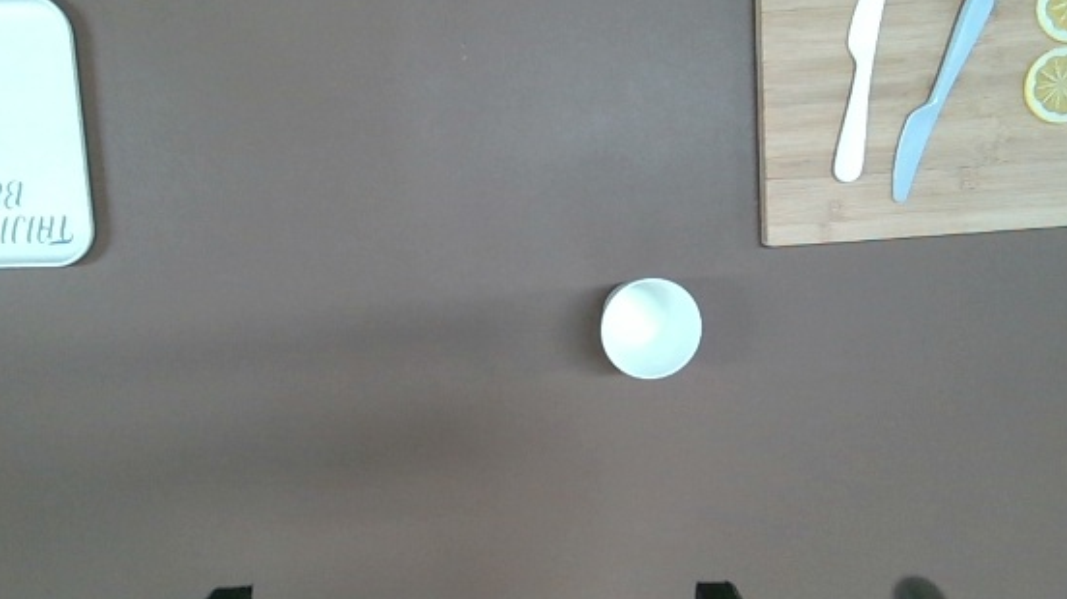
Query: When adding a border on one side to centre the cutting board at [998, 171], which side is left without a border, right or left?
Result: Left
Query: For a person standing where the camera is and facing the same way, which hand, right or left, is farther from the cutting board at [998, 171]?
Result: Left
